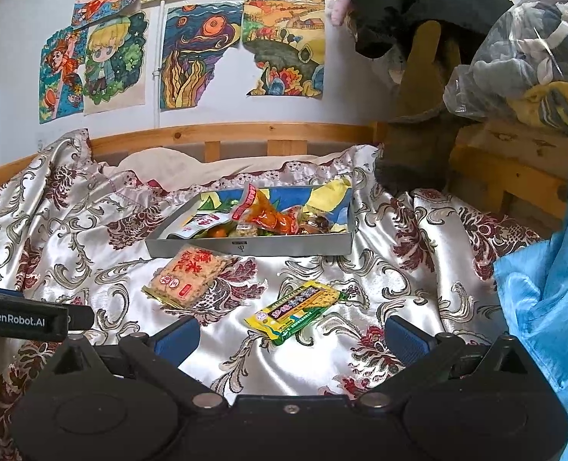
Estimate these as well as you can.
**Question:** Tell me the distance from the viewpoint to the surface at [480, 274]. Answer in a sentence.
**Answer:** It's 29.6 centimeters away.

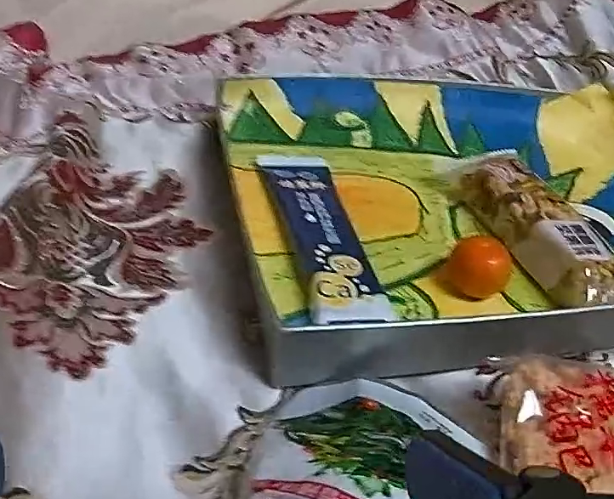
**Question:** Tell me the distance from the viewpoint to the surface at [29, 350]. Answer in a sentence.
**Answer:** It's 22.9 centimeters away.

